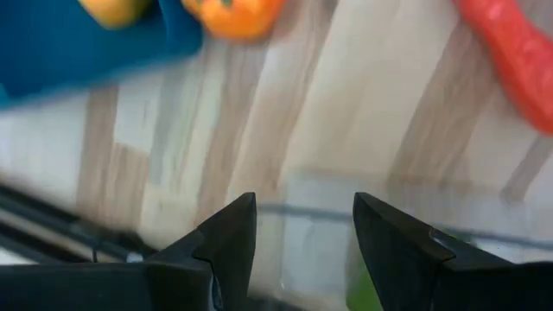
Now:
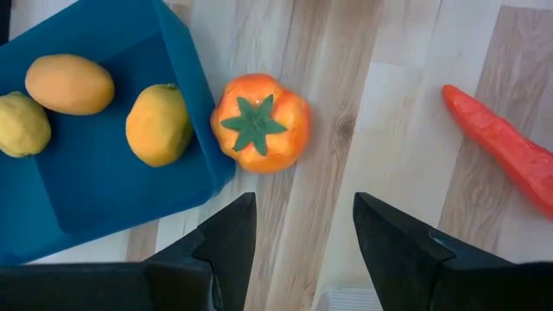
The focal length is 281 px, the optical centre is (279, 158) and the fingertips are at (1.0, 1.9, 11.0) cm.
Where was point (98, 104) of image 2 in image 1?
out of view
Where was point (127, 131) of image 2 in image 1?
out of view
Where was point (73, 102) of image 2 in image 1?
out of view
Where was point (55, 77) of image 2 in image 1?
out of view
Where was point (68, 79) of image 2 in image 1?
out of view
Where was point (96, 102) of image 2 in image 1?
out of view
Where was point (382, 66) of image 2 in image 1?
out of view
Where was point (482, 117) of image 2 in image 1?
out of view
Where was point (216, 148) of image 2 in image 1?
[176, 0]
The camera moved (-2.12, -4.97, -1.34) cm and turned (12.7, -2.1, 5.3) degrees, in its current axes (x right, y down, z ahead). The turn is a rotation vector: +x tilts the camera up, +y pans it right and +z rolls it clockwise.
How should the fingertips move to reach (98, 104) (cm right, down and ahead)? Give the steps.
Same point in image 1: out of view, so can't triangulate
Depth ~ 26.4 cm
Right of the camera ~ -17.2 cm
Down from the camera ~ -5.1 cm
Offset = (right, down, depth) - fingertips = (-17.2, -5.1, 26.4) - (1.0, 1.9, 11.0) = (-18.2, -7.0, 15.4) cm
Between the fingers? no
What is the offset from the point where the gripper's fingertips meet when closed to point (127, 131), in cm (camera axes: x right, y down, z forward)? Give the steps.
Same point in image 1: out of view, so can't triangulate
Depth ~ 24.2 cm
Right of the camera = (x - centre x) * depth / focal length = (127 - 279) * 24.2 / 281 = -13.1 cm
Down from the camera = (y - centre y) * depth / focal length = (131 - 158) * 24.2 / 281 = -2.3 cm
Offset = (right, down, depth) - fingertips = (-13.1, -2.3, 24.2) - (1.0, 1.9, 11.0) = (-14.1, -4.2, 13.2) cm
Between the fingers? no
